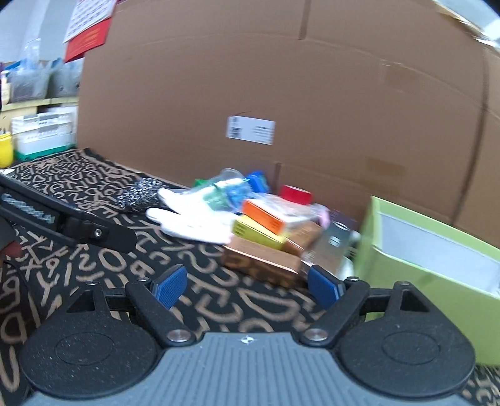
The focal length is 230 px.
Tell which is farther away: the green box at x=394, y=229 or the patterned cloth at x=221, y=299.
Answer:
the green box
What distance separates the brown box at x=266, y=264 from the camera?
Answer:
21.7 cm
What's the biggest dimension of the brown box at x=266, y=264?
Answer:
7.9 cm
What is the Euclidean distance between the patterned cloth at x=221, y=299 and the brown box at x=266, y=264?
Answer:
5.6 cm
